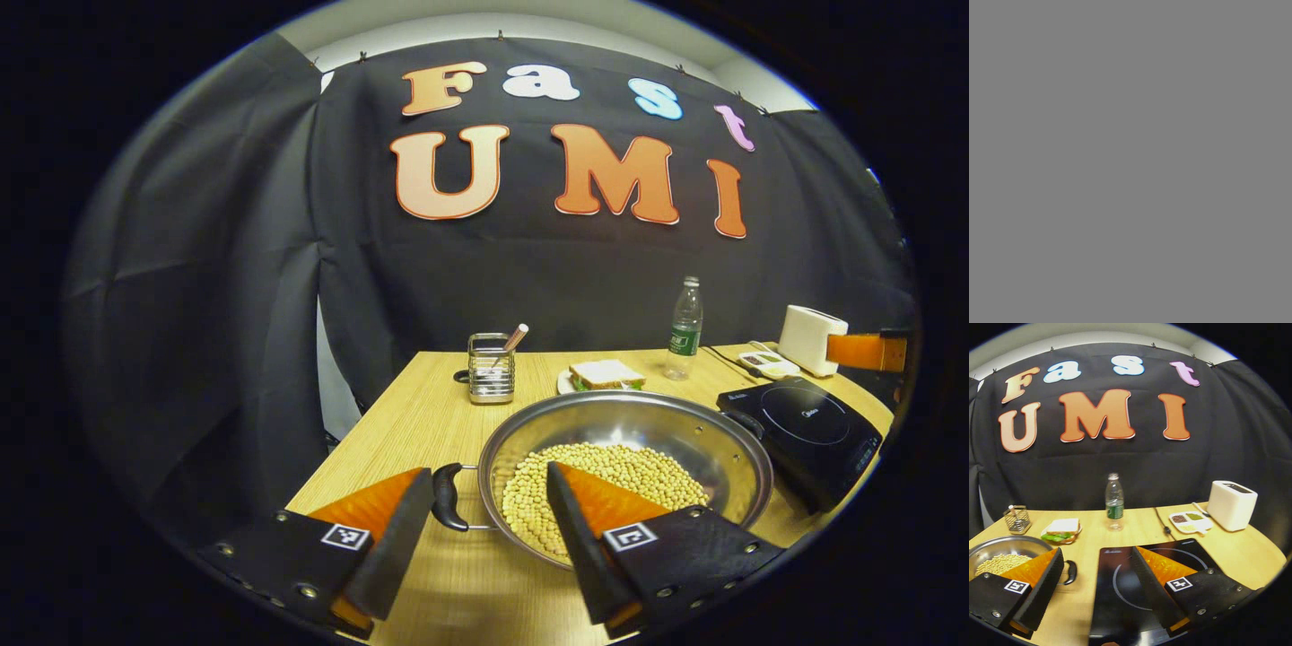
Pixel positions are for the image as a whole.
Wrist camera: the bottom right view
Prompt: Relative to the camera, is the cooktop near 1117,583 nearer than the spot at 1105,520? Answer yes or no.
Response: yes

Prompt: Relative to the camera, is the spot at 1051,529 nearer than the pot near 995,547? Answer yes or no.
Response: no

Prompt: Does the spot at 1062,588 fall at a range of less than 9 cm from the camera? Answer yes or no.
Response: no

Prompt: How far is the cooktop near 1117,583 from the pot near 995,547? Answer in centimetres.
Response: 38.6

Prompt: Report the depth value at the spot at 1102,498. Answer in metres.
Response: 0.709

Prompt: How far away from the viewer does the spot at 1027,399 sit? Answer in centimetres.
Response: 50.9

